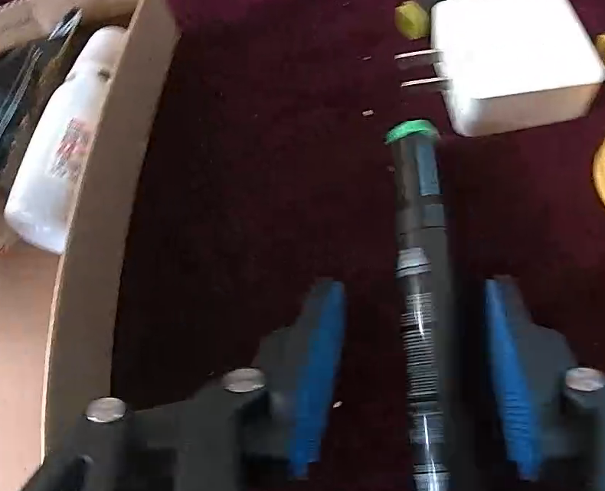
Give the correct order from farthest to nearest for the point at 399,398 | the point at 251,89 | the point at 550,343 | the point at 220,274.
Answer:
the point at 251,89
the point at 220,274
the point at 399,398
the point at 550,343

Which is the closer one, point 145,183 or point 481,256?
point 481,256

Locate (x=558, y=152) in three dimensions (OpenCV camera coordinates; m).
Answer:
(0.082, -0.029, 0.133)

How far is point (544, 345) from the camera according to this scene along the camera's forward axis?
85mm

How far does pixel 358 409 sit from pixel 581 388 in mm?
63

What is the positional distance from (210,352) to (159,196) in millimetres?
58

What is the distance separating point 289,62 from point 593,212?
0.122 metres

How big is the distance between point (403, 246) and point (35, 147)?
4.78 inches

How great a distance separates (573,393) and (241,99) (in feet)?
0.477

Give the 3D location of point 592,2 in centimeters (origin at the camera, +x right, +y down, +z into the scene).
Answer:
(12.1, -10.3, 15.3)

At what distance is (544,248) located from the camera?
12.4cm

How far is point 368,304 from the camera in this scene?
13.0 centimetres

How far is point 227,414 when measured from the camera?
7.8 centimetres

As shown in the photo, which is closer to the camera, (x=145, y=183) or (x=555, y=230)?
(x=555, y=230)

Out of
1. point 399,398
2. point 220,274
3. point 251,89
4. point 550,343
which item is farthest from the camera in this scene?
point 251,89

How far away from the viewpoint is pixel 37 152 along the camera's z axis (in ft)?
0.443

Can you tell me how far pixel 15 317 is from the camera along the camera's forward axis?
152 millimetres

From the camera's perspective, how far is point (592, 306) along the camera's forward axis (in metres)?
0.114

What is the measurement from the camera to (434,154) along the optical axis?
13.0 cm

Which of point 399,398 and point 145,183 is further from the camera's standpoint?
point 145,183

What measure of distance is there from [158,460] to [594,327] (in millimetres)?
113

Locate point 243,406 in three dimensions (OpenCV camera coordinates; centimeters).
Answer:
(-1.1, 2.9, 8.0)

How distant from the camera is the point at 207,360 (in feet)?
0.440
